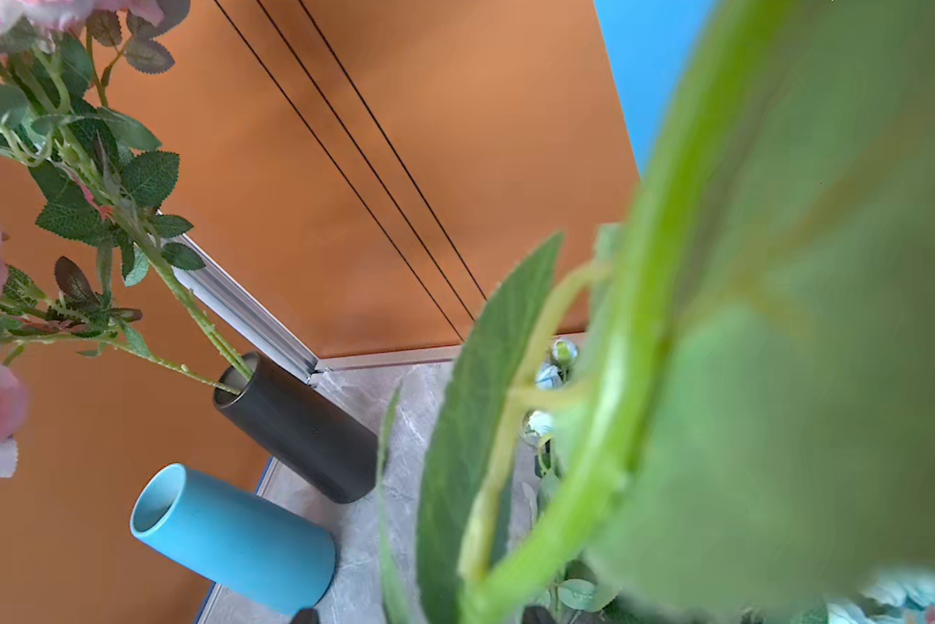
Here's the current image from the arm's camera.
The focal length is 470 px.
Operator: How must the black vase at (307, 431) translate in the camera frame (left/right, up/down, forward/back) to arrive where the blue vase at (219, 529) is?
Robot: Left 2.6 in, down 3.1 in, back 2.8 in
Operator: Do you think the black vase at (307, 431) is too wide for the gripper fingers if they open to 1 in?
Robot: Yep
